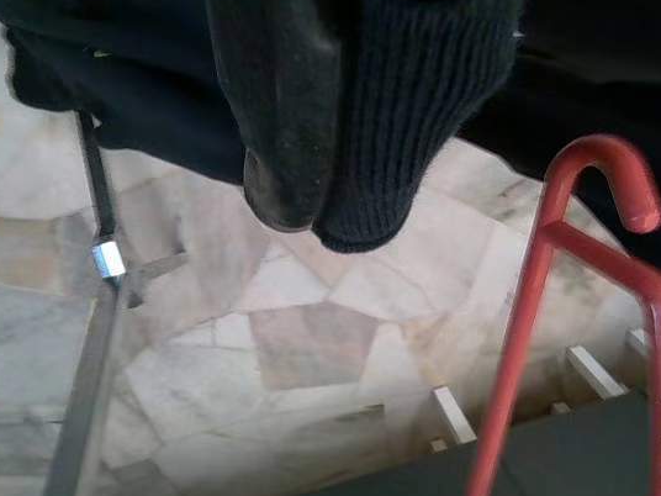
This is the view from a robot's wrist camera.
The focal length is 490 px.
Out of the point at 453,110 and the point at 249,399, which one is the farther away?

Looks like the point at 249,399.

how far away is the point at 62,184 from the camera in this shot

Approximately 30.7 inches.

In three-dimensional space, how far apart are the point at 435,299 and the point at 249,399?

I get 19.1 inches.

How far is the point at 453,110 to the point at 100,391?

Around 13.2 inches.

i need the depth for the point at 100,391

Approximately 13.0 inches.

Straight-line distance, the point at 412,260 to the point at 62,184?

26.4 inches

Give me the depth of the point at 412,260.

It's roughly 41.0 inches from the lens.

